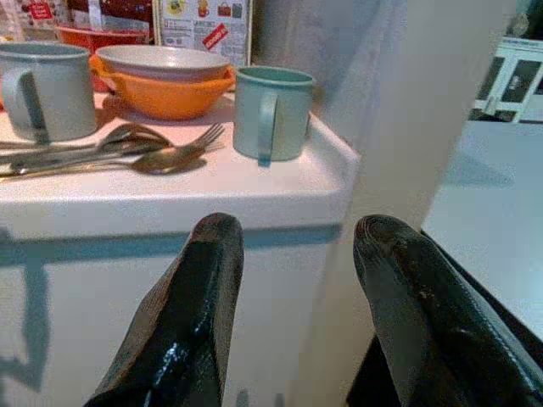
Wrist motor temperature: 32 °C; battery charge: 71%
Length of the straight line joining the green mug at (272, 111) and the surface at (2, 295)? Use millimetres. 282 mm.
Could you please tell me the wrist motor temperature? 32 °C
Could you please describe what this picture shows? Two dark gripper fingers point toward a white surface holding mugs, stacked bowls, and a pile of metal cutlery.
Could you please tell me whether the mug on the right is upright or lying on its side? Upright
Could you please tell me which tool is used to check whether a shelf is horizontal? A spirit level
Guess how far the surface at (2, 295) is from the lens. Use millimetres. 291 mm.
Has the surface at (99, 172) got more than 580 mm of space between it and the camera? No.
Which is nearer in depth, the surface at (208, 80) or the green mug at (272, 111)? The green mug at (272, 111).
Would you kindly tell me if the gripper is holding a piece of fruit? No, the gripper is not holding any fruit.
